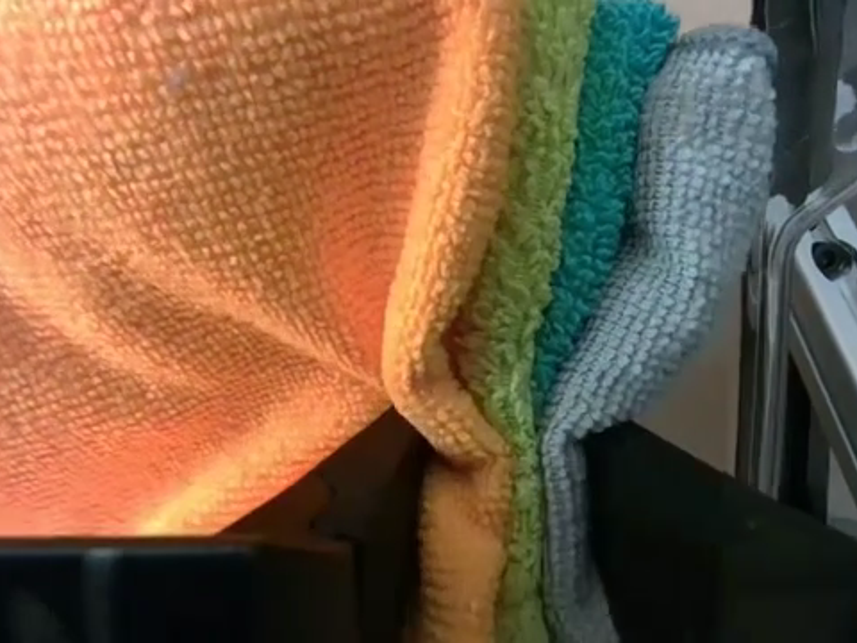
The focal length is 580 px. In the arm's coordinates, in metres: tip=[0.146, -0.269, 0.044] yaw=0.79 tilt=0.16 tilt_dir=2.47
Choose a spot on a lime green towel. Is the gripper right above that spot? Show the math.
Lime green towel: pixel (543, 197)
Going straight down, the gripper lands at: (509, 427)
Gap right in the image ~ 0.003 m
Gap up in the image ~ 0.042 m
Image right, in the arm's axes = (cos(yaw), sin(yaw)) = (cos(0.79), sin(0.79)) = (0.704, 0.710)
Image up, in the arm's axes = (-sin(yaw), cos(yaw)) = (-0.710, 0.704)
Move = gap right * image right + gap up * image up = 0.003 * (0.704, 0.710) + 0.042 * (-0.710, 0.704) = (-0.028, 0.032) m
Target = tip + move = (0.146, -0.269) + (-0.028, 0.032) = (0.118, -0.237) m
Length of the move = sqrt((-0.028)**2 + 0.032**2) = 0.043 m
Lined up (within 0.02 m)? 0.043 >= 0.02, so no
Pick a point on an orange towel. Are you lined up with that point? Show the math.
Orange towel: pixel (149, 268)
Going straight down, the gripper lands at: (509, 427)
Gap right in the image ~ -0.057 m
Gap up in the image ~ 0.032 m
Image right, in the arm's axes = (cos(yaw), sin(yaw)) = (cos(0.79), sin(0.79)) = (0.704, 0.710)
Image up, in the arm's axes = (-sin(yaw), cos(yaw)) = (-0.710, 0.704)
Move = gap right * image right + gap up * image up = -0.057 * (0.704, 0.710) + 0.032 * (-0.710, 0.704) = (-0.063, -0.018) m
Target = tip + move = (0.146, -0.269) + (-0.063, -0.018) = (0.083, -0.287) m
Length of the move = sqrt((-0.063)**2 + (-0.018)**2) = 0.066 m
Lined up (within 0.02 m)? 0.066 >= 0.02, so no
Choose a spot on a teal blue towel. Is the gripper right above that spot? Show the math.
Teal blue towel: pixel (615, 145)
Going straight down, the gripper lands at: (509, 427)
Gap right in the image ~ 0.013 m
Gap up in the image ~ 0.049 m
Image right, in the arm's axes = (cos(yaw), sin(yaw)) = (cos(0.79), sin(0.79)) = (0.704, 0.710)
Image up, in the arm's axes = (-sin(yaw), cos(yaw)) = (-0.710, 0.704)
Move = gap right * image right + gap up * image up = 0.013 * (0.704, 0.710) + 0.049 * (-0.710, 0.704) = (-0.026, 0.044) m
Target = tip + move = (0.146, -0.269) + (-0.026, 0.044) = (0.120, -0.225) m
Length of the move = sqrt((-0.026)**2 + 0.044**2) = 0.051 m
Lined up (within 0.02 m)? 0.051 >= 0.02, so no
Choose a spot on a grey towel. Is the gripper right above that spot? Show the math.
Grey towel: pixel (684, 249)
Going straight down, the gripper lands at: (509, 427)
Gap right in the image ~ 0.023 m
Gap up in the image ~ 0.035 m
Image right, in the arm's axes = (cos(yaw), sin(yaw)) = (cos(0.79), sin(0.79)) = (0.704, 0.710)
Image up, in the arm's axes = (-sin(yaw), cos(yaw)) = (-0.710, 0.704)
Move = gap right * image right + gap up * image up = 0.023 * (0.704, 0.710) + 0.035 * (-0.710, 0.704) = (-0.009, 0.041) m
Target = tip + move = (0.146, -0.269) + (-0.009, 0.041) = (0.137, -0.228) m
Length of the move = sqrt((-0.009)**2 + 0.041**2) = 0.042 m
Lined up (within 0.02 m)? 0.042 >= 0.02, so no
